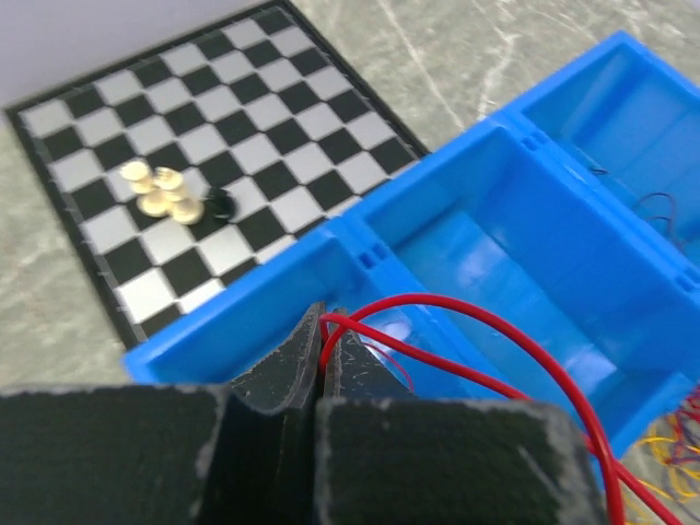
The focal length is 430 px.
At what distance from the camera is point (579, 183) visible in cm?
29.6

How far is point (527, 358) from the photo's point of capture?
35.8 centimetres

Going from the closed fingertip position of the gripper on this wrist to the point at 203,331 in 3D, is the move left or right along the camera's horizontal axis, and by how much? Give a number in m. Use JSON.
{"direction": "left", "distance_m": 0.079}

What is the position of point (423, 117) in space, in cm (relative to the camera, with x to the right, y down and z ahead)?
(8.0, -15.7, 45.4)

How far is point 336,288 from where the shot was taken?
0.344 metres

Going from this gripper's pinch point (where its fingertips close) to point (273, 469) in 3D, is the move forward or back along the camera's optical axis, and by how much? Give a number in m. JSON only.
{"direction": "back", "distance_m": 0.094}

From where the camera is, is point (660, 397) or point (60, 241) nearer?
point (660, 397)

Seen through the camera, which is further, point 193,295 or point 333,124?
point 333,124

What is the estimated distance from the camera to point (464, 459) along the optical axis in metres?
0.031

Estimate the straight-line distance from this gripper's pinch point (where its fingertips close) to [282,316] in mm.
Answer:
179

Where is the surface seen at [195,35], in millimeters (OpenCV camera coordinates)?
(-165, -247, 456)

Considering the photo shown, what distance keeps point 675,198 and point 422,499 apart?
1.556 ft

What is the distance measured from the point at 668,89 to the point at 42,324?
21.70 inches

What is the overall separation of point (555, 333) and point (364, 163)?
227mm

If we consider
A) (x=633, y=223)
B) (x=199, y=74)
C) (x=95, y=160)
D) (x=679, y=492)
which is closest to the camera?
(x=633, y=223)

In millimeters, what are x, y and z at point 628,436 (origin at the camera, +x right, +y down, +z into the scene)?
(190, 116, 287)

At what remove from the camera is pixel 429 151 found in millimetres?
412

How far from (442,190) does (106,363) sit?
11.87 inches

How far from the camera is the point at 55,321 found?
13.82 inches

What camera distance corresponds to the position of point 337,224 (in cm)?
27.2

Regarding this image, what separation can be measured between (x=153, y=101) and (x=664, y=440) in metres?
0.543

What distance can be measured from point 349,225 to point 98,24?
34.7 cm

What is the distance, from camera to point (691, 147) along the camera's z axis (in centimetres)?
35.8

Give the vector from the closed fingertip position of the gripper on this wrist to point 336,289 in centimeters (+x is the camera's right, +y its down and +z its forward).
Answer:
(-0.4, 0.2, 19.4)

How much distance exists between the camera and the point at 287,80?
1.437ft

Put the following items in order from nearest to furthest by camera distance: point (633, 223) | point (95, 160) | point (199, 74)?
point (633, 223)
point (95, 160)
point (199, 74)

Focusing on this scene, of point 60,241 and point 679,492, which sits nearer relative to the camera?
point 679,492
